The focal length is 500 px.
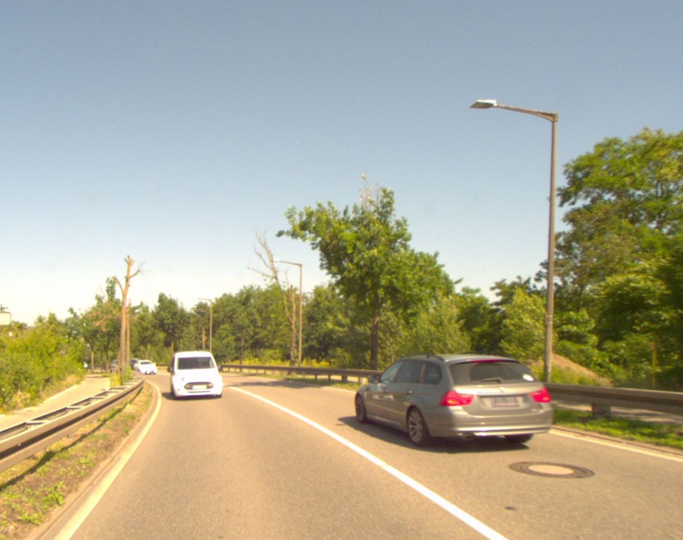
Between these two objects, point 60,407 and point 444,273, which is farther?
point 444,273

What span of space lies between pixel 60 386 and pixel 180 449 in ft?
49.0

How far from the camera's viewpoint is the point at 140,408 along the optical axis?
1324cm

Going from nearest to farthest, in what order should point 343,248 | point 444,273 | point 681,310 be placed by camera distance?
point 681,310, point 343,248, point 444,273

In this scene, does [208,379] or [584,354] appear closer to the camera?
[208,379]

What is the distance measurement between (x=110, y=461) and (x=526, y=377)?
5798 millimetres

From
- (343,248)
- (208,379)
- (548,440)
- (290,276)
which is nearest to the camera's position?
(548,440)

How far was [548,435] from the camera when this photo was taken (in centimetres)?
597

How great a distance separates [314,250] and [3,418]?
14082 millimetres

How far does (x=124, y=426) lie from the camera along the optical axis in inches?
384

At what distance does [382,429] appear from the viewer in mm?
9153

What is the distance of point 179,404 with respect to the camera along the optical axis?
1613 cm

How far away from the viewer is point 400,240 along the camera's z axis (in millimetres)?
21472

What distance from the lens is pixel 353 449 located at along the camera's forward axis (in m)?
8.25

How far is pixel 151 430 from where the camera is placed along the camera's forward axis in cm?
1037

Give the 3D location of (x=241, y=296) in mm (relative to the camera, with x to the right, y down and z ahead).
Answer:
(-9293, 2235, 44796)

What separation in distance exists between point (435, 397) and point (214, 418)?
692cm

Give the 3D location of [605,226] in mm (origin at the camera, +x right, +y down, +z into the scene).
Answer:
(13041, -1951, 30582)

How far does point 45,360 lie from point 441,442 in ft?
52.9

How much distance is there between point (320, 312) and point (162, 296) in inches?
869

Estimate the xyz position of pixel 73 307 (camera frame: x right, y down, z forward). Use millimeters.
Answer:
(-33458, 3990, 57107)

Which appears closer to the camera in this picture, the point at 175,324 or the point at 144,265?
the point at 144,265

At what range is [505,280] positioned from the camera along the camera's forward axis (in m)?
31.9
